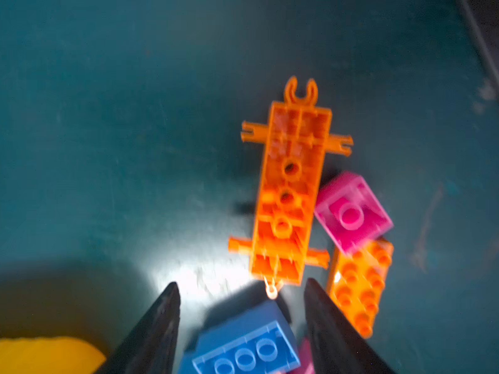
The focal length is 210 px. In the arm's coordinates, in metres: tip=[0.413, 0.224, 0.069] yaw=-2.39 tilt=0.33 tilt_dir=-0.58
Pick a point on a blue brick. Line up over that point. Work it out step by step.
Blue brick: at (251, 344)
Going straight down, the gripper lands at: (241, 238)
Gap right in the picture ≈ 0.008 m
Gap up in the picture ≈ -0.061 m
Picture right, in the arm's axes = (cos(yaw), sin(yaw)) = (cos(-2.39), sin(-2.39)) = (-0.731, -0.683)
Picture up, in the arm's axes = (-sin(yaw), cos(yaw)) = (0.683, -0.731)
Move = gap right × picture right + gap up × picture up = 0.008 × (-0.731, -0.683) + (-0.061) × (0.683, -0.731) = (-0.048, 0.039) m
Goal = tip + move = (0.413, 0.224) + (-0.048, 0.039) = (0.365, 0.263) m
Length of the move = √((-0.048)² + 0.039²) = 0.062 m
Lined up to begin with (within 0.02 m)? 0.062 ≥ 0.02, so no
